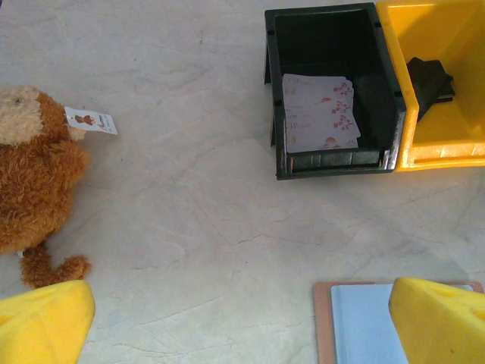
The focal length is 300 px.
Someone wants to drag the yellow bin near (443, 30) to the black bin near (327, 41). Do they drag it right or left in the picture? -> Left
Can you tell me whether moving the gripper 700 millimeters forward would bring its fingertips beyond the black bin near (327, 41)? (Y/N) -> Y
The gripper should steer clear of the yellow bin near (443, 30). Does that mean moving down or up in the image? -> Down
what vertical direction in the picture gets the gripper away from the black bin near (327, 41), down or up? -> Down
